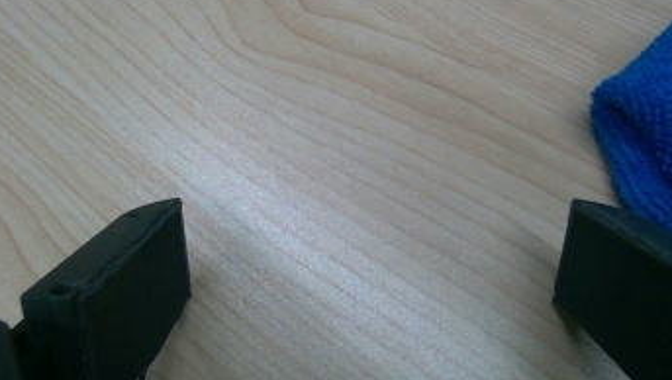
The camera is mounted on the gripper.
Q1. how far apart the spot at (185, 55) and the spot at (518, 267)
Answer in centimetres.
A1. 11.5

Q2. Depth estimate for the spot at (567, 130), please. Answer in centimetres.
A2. 12.0

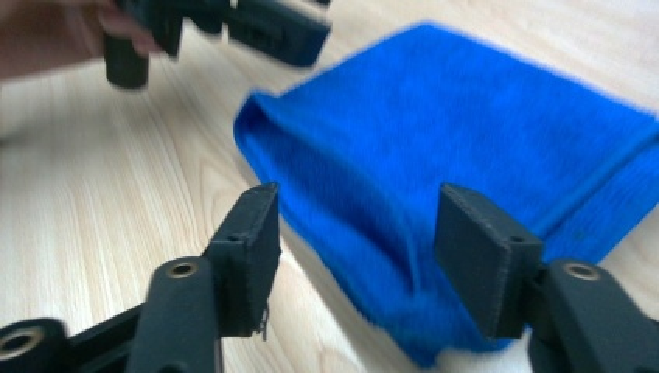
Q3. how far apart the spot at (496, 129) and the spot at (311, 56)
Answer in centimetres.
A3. 9.1

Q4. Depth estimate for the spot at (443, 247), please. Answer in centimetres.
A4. 9.3

